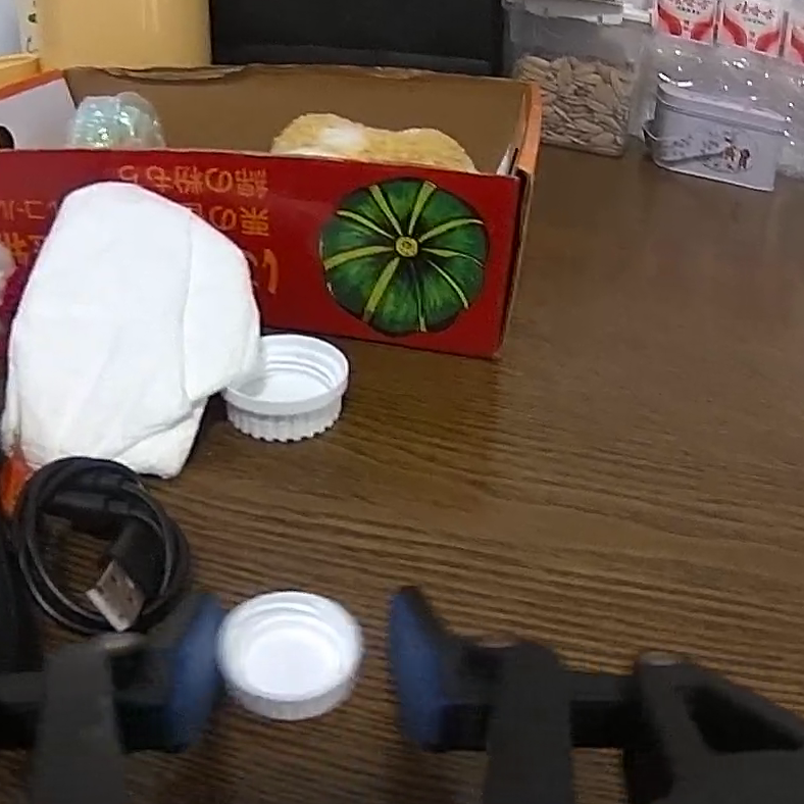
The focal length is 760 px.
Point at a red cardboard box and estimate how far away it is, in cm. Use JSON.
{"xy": [293, 270], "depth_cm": 27.4}
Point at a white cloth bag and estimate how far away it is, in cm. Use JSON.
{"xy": [131, 329], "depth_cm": 23.1}
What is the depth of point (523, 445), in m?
0.233
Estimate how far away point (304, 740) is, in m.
0.149
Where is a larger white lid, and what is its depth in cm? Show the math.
Location: (289, 390)
Endpoints: (248, 381), (342, 400)
Size in pixels = √((342 - 248)² + (400 - 381)²) = 96 px
True size ≈ 2.9 cm
Depth = focal length · true size / size in pixels = 760 · 2.9 / 96 = 23.0 cm
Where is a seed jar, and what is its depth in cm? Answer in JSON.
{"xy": [580, 84], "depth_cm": 52.3}
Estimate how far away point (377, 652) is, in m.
0.167
